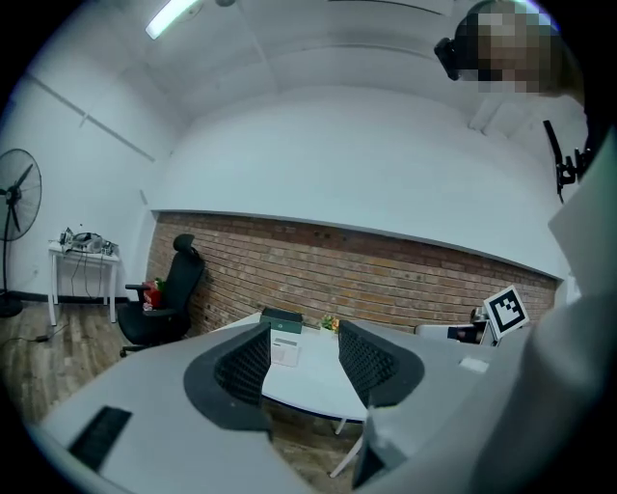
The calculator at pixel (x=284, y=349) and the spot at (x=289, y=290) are 18.1in apart.
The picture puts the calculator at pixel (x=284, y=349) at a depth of 21.7in.
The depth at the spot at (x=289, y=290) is 39.0in.
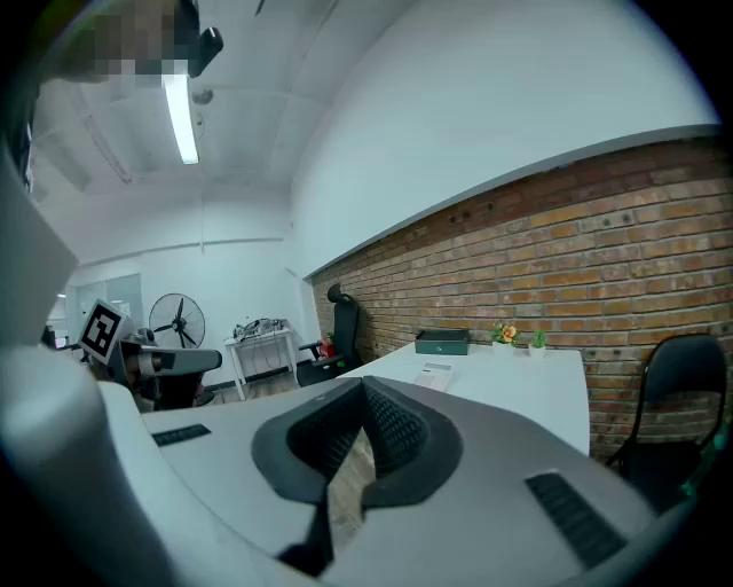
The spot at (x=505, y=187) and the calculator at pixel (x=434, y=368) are 32.0in apart.
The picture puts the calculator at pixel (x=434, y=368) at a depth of 22.9in.
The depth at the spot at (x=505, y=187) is 21.7in.
